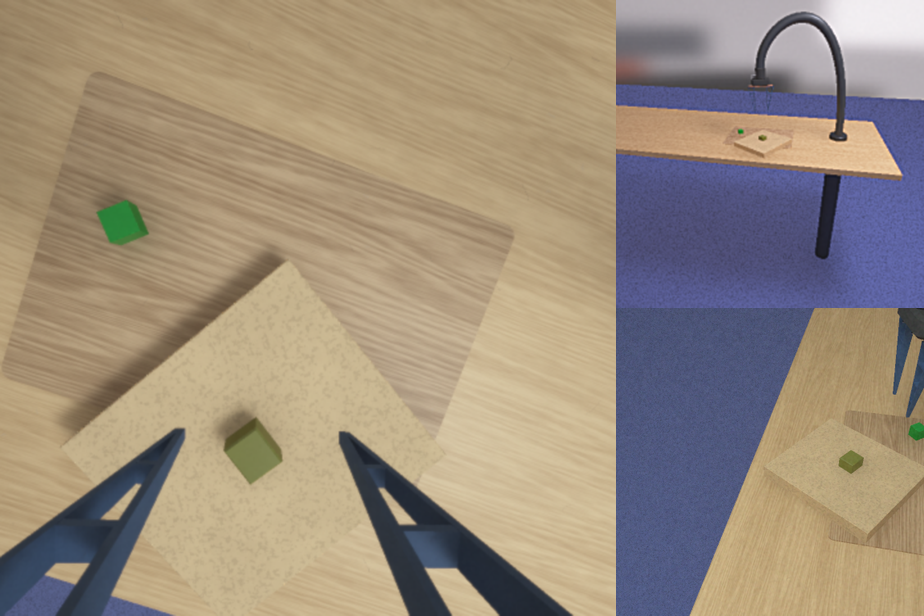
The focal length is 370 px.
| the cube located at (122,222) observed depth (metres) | 0.23 |
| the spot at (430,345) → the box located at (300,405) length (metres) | 0.11 |
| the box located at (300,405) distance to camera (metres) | 0.26 |
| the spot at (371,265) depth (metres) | 0.28 |
